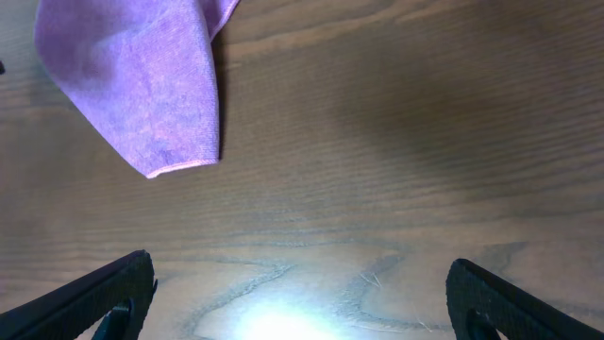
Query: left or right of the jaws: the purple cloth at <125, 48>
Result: Left!
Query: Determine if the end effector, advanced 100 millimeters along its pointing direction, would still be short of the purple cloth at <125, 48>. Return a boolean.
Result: true
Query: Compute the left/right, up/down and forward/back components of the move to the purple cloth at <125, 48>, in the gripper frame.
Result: Left: 172 millimeters; up: 55 millimeters; forward: 246 millimeters
